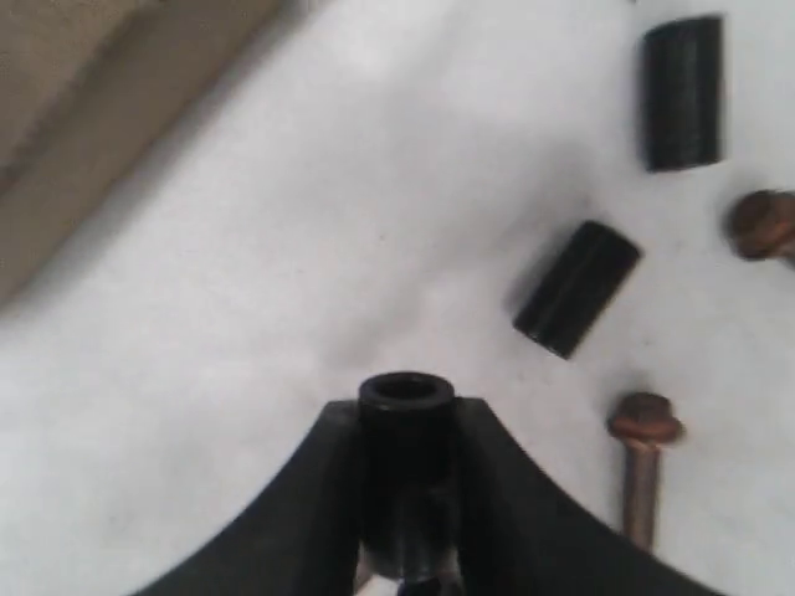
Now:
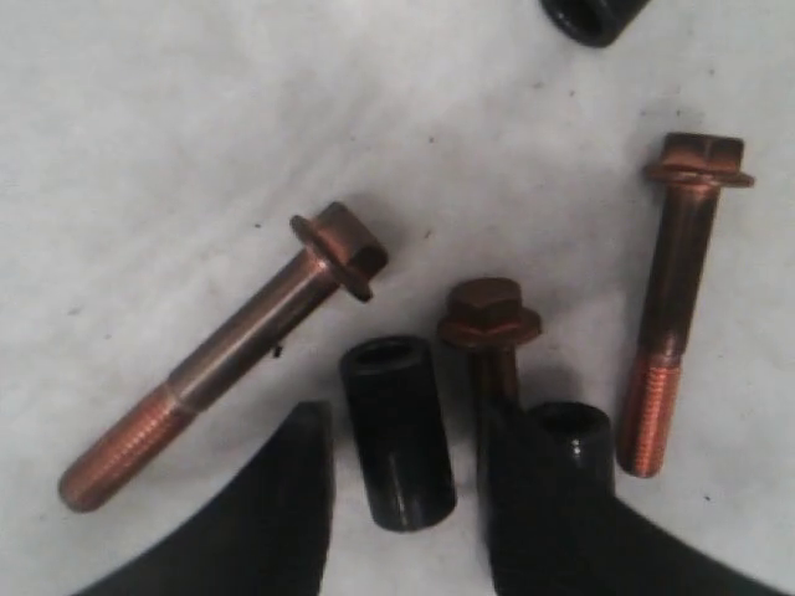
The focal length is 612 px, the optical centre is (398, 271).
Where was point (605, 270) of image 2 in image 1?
hidden
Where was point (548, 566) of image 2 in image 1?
on the gripper
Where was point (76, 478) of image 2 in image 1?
out of view
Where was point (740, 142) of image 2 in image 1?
[664, 405]
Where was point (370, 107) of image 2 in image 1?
hidden
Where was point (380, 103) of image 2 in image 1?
hidden
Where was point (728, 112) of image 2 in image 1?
[659, 371]
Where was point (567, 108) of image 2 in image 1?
[551, 391]
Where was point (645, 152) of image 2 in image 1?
[608, 407]
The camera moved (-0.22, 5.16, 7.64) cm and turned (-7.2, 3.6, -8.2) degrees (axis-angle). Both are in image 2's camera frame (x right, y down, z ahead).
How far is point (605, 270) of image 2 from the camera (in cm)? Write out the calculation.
In image 1: hidden, so can't triangulate
Estimated depth ≈ 13.1 cm
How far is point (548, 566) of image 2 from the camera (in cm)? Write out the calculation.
In image 1: it moves with the camera, so can't triangulate
Estimated depth ≈ 7.3 cm
